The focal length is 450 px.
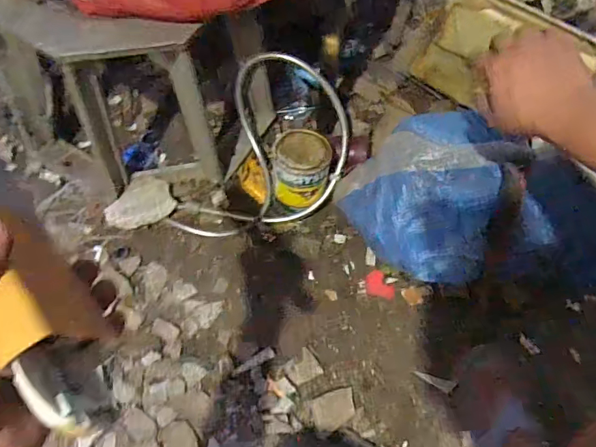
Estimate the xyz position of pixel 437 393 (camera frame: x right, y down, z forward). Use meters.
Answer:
(0.232, 0.283, 0.743)

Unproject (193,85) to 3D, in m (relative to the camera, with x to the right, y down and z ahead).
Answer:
(-0.163, -0.216, 0.701)

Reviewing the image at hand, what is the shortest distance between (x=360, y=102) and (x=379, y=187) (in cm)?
32.4

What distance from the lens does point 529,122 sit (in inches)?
15.76

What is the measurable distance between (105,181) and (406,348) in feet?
2.100

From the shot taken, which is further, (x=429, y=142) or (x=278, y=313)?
(x=278, y=313)

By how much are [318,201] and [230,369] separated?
0.340 metres

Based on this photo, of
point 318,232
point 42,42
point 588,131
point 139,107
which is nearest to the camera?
point 588,131

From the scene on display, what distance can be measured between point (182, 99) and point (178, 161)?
0.827ft

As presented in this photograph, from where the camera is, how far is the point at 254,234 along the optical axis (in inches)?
33.48

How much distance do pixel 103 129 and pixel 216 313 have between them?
1.164 ft

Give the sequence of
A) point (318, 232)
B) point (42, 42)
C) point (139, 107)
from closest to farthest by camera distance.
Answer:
point (42, 42)
point (318, 232)
point (139, 107)

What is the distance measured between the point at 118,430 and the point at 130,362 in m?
0.101

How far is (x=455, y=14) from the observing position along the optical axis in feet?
2.657

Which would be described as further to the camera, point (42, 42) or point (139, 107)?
point (139, 107)

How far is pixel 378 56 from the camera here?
1.080 m

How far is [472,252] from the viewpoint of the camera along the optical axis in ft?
2.259

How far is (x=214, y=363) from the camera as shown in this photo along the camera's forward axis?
74.2cm

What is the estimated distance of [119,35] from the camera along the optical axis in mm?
670

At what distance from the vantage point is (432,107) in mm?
983

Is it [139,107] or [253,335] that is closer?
[253,335]

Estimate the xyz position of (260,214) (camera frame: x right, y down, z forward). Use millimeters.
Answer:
(-73, -18, 872)

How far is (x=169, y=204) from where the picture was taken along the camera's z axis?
34.11 inches
